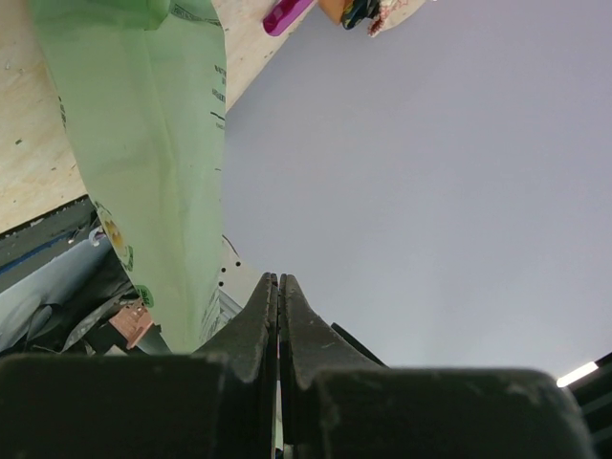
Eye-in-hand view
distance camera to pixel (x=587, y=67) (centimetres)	74
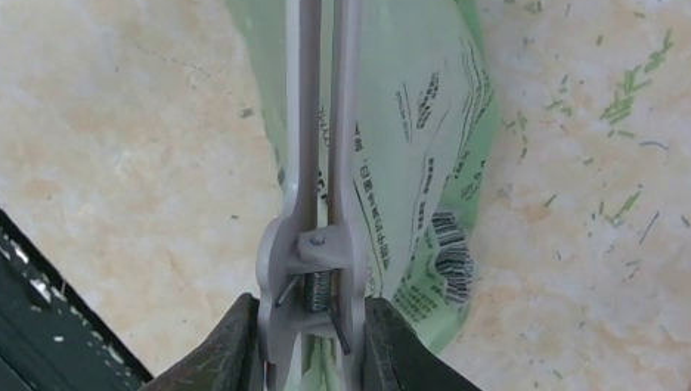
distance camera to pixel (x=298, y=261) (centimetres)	14
